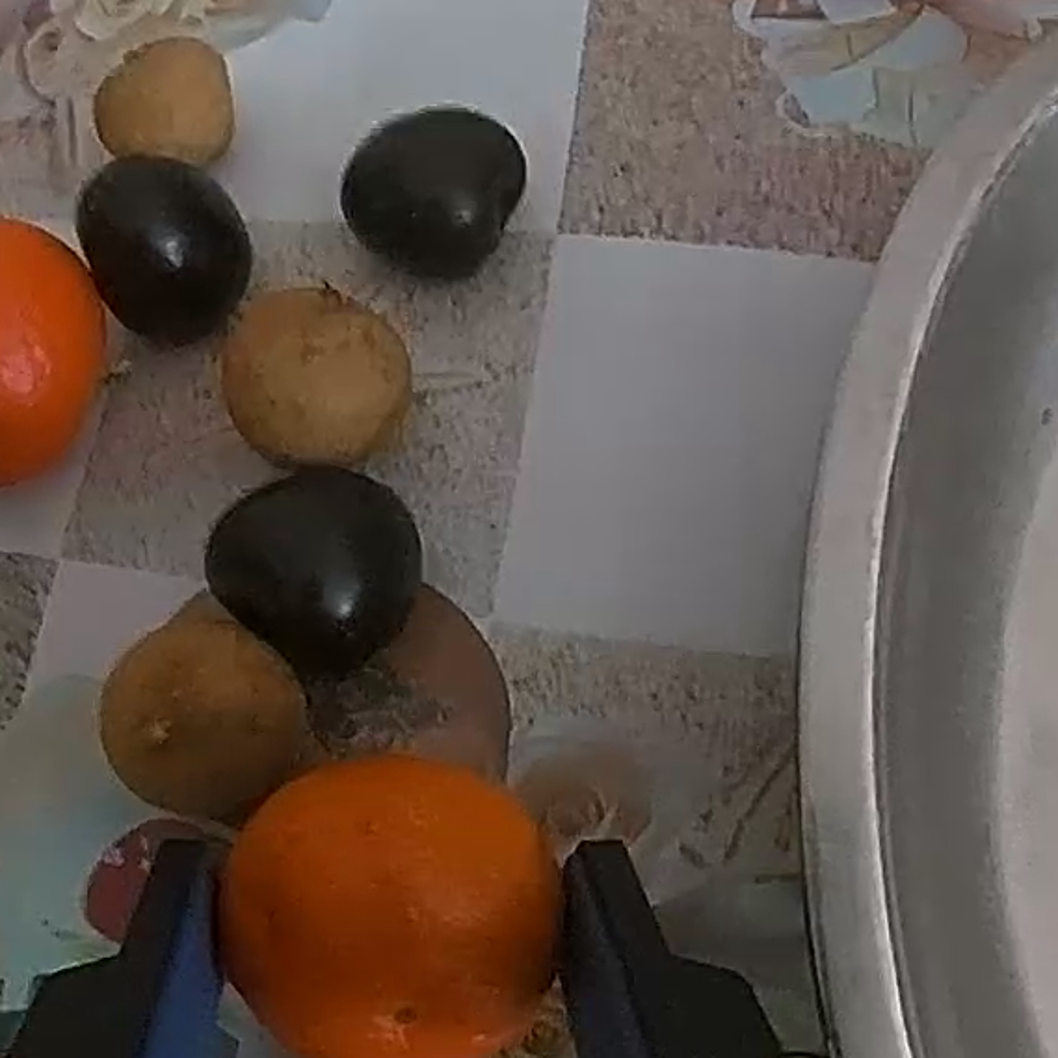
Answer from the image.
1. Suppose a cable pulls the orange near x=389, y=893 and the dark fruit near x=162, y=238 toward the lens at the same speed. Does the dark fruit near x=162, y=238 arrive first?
no
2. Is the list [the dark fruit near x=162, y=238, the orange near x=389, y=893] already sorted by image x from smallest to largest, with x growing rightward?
yes
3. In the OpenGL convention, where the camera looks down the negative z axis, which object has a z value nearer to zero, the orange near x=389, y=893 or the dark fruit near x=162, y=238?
the orange
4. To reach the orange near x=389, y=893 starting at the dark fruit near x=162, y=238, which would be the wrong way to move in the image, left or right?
left
